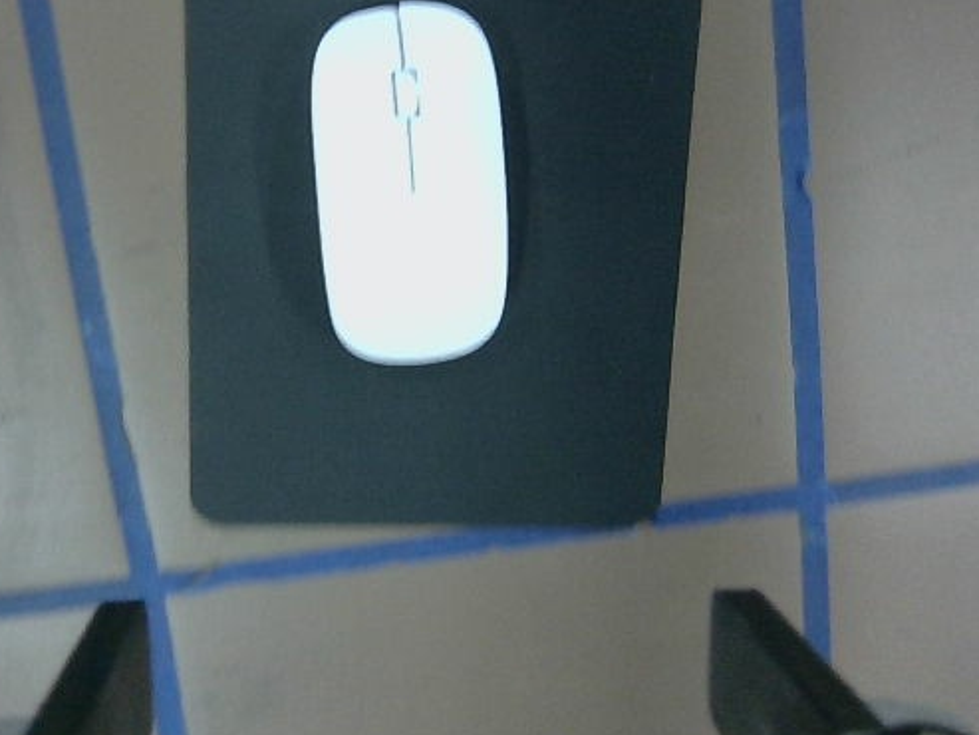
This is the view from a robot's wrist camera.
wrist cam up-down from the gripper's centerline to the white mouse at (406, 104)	up: 99 mm
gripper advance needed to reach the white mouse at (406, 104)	147 mm
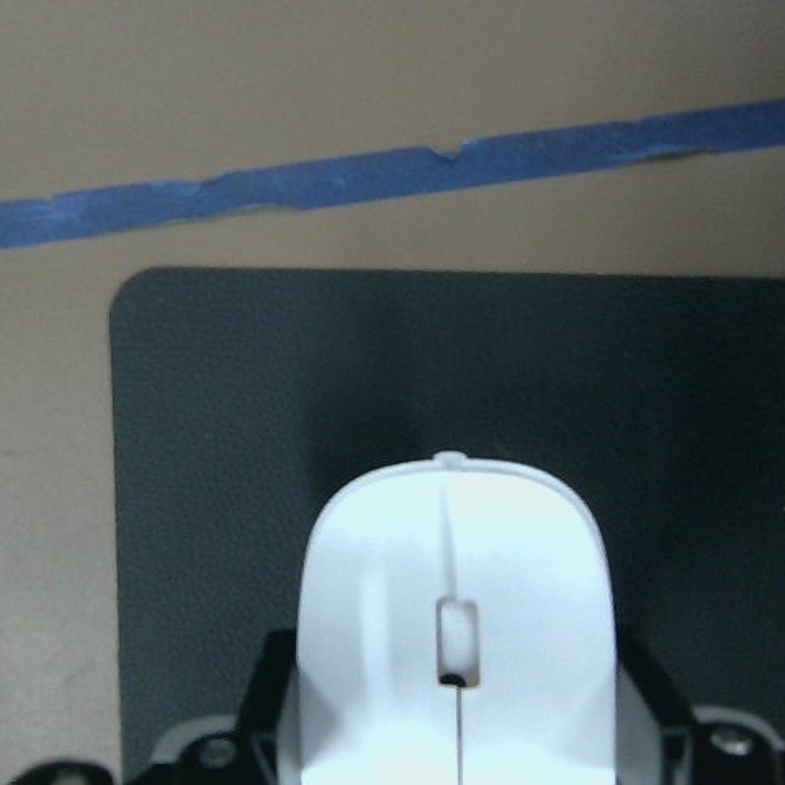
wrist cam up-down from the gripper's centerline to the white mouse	up: 21 mm
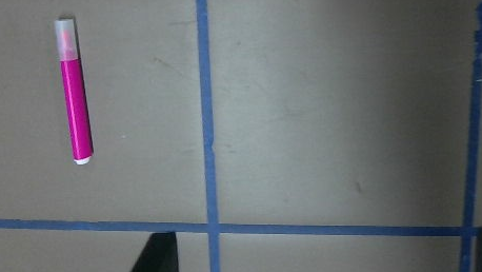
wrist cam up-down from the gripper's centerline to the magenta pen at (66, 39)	up: 49 mm
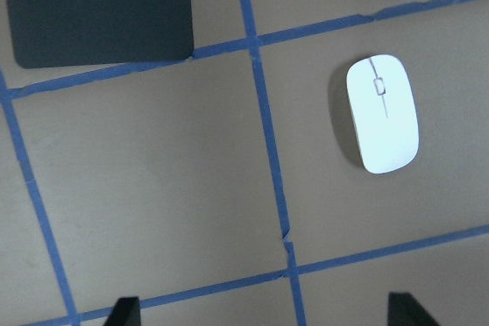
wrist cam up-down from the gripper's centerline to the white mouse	up: 90 mm
